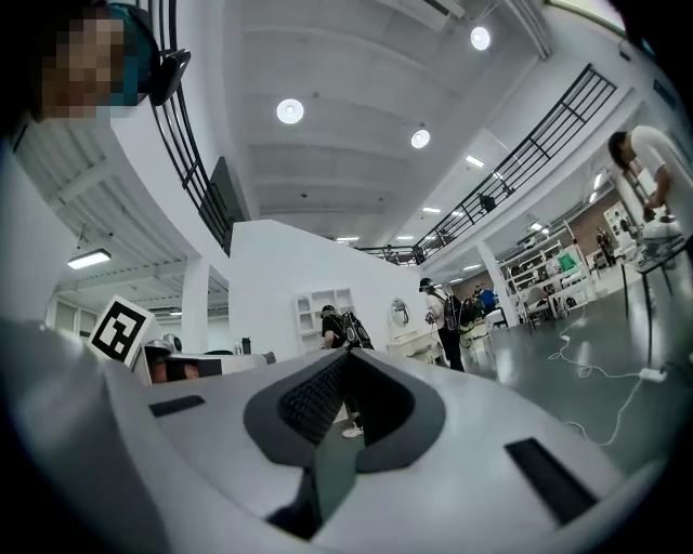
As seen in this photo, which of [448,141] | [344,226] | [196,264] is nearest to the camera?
[196,264]

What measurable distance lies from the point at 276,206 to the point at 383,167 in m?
4.489

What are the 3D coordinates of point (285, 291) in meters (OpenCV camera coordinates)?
(-1.125, 0.348, 2.773)

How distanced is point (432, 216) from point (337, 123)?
6.336 m

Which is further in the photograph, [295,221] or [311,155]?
[295,221]

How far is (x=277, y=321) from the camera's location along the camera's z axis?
252.2cm

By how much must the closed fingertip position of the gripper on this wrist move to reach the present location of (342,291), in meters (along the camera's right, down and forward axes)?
(-0.105, 0.306, 2.854)

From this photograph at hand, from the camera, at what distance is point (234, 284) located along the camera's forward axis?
263.7 centimetres

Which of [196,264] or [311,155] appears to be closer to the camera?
[196,264]

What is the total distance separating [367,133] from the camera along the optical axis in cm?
414.4

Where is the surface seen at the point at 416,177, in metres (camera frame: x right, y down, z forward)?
(2.568, -3.587, 5.474)

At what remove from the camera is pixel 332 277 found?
3119 millimetres

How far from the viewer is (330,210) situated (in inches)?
278.46

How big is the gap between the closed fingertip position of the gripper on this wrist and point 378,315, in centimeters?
313.1

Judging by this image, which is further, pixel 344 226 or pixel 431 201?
pixel 344 226

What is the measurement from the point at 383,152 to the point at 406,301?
4.982 m

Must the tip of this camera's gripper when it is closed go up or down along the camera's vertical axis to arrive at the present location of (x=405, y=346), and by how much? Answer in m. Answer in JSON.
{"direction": "down", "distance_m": 1.253}

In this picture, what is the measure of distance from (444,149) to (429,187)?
56.28 inches

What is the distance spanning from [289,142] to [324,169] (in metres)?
1.509

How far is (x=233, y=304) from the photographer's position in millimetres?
2497

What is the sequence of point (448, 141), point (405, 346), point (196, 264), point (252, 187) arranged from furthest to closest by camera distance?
point (252, 187)
point (448, 141)
point (405, 346)
point (196, 264)

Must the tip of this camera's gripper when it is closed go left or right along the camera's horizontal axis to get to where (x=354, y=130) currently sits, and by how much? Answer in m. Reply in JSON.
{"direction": "right", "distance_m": 0.179}

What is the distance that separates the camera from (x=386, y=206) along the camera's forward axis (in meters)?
7.503

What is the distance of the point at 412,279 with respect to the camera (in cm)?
372.5

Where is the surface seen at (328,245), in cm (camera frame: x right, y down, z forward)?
(-43.1, -57.5, 343.4)

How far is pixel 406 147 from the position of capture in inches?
185.94

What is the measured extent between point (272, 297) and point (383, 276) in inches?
89.46
